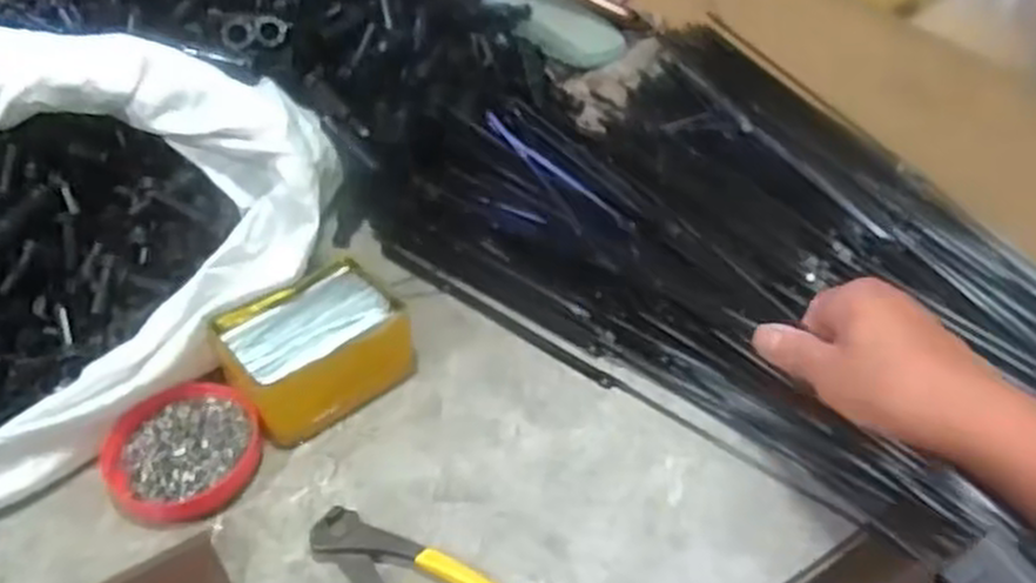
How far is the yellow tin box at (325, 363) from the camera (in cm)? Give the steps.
Edge pixels: (228, 383), (404, 306)
Actual span ≈ 12.6 cm
Apparent span = sqrt((404 - 228)^2 + (383 - 306)^2) = 192 px
Focal length ≈ 900 px
Distance = focal length * actual span / apparent span = 900 * 12.6 / 192 = 59.1 cm
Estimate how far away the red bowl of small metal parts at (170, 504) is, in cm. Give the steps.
Edge pixels: (98, 454), (262, 454)
Actual span ≈ 10.0 cm
Apparent span = 262 - 98 = 164 px
Distance = focal length * actual span / apparent span = 900 * 10.0 / 164 = 54.9 cm
